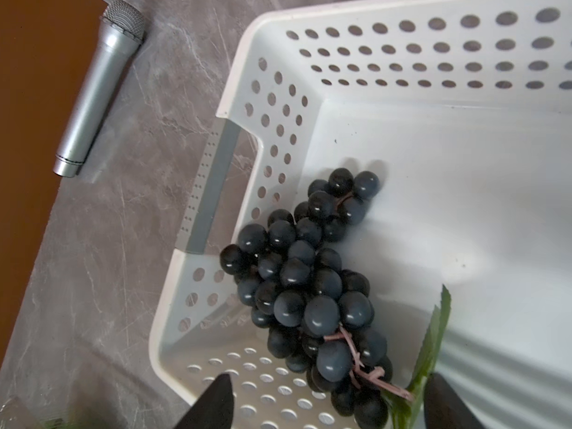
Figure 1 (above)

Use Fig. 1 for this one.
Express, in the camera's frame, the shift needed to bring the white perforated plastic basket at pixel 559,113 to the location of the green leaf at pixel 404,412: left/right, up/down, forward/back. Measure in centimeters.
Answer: Left by 9.8 centimeters, down by 13.9 centimeters and back by 3.4 centimeters.
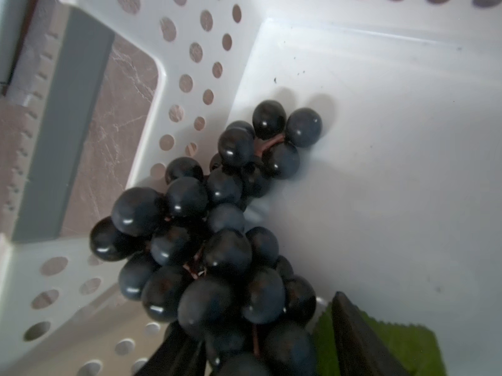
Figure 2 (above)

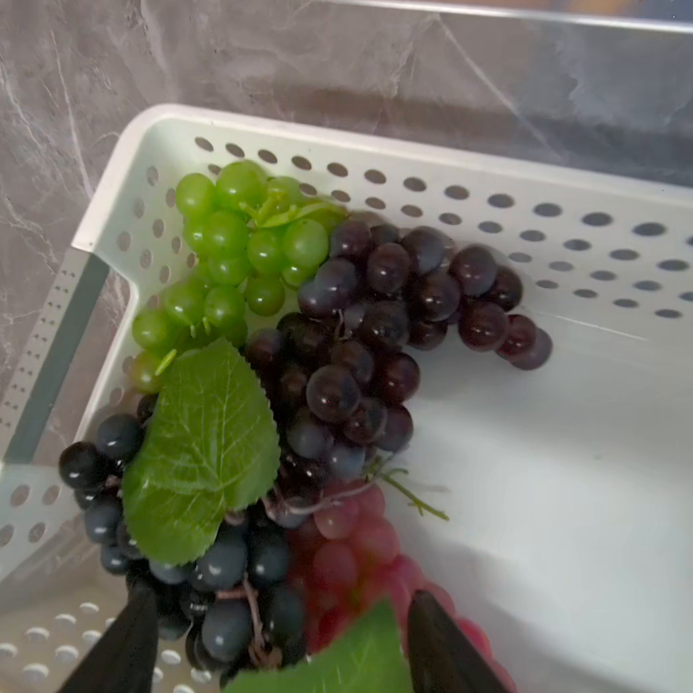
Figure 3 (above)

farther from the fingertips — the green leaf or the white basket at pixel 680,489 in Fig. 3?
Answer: The white basket.
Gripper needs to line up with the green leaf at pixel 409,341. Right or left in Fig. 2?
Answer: Right.
